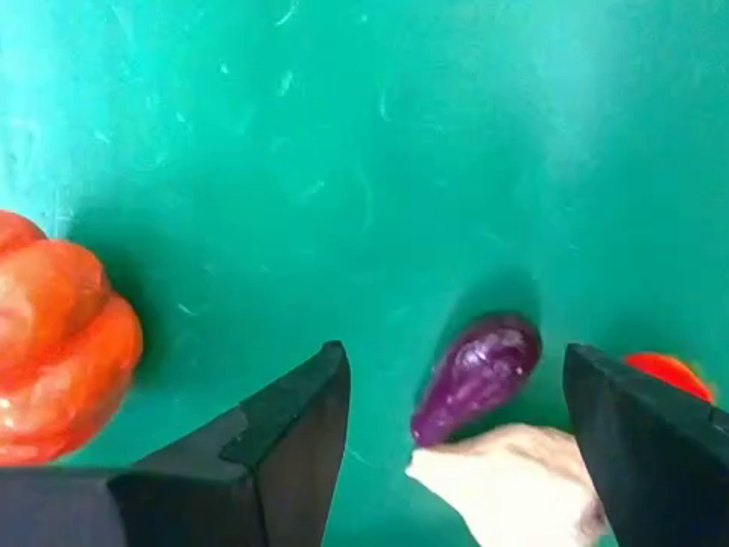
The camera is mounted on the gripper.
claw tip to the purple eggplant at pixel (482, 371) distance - 4 centimetres
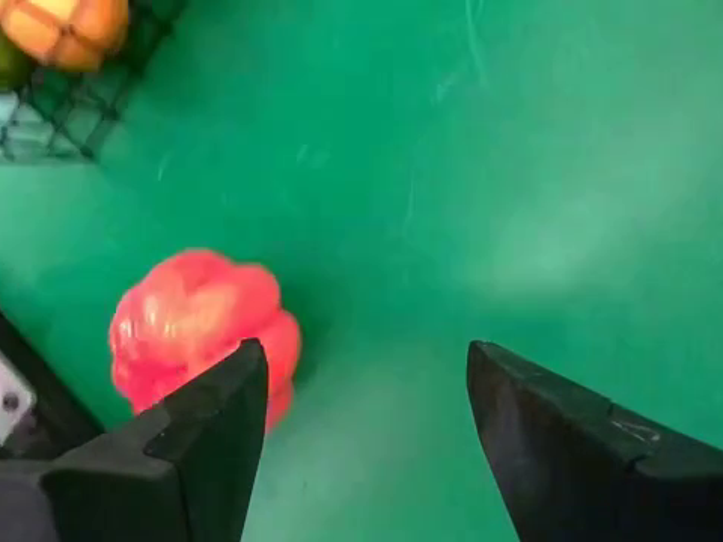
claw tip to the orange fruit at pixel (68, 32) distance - 19 centimetres
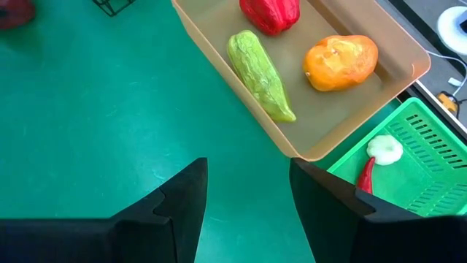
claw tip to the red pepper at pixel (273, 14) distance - 24 centimetres
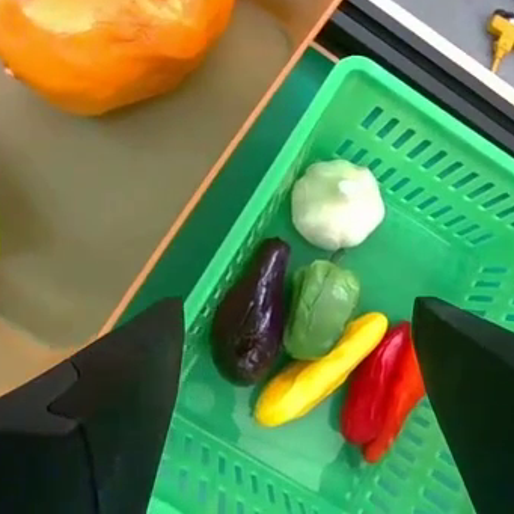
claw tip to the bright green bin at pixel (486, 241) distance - 13 centimetres
